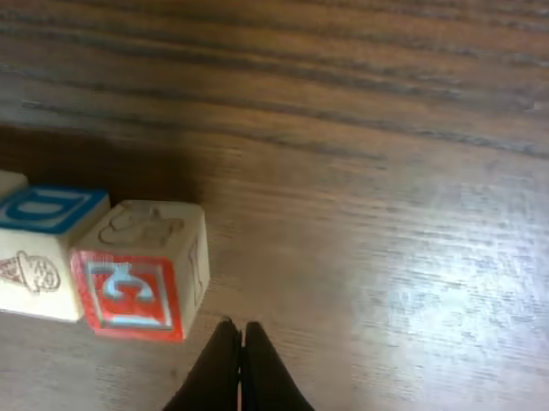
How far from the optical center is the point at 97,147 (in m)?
0.111

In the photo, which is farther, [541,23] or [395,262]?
[395,262]

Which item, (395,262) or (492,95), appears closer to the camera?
(492,95)

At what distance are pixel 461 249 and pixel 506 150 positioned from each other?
3.1 cm

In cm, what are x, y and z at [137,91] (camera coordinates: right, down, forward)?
(-3.9, -3.3, 10.3)

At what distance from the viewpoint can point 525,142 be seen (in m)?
0.101

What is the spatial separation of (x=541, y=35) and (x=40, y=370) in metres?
0.217

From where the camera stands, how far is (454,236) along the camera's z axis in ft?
0.375

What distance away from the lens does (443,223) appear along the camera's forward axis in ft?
0.370

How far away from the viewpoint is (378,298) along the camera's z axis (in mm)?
126

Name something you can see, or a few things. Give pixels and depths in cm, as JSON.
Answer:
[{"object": "red-faced block", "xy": [136, 290], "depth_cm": 8.9}, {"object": "blue-topped block", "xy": [37, 233], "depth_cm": 8.9}]

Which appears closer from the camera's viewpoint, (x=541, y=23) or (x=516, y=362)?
(x=541, y=23)

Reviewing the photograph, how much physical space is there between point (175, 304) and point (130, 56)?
0.068 m

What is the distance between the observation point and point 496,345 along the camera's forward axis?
13.0cm

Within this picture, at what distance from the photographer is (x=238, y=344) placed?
8.4 cm

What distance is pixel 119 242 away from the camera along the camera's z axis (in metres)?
0.089

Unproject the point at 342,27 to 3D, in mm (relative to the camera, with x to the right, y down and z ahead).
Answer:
(16, -44, 93)
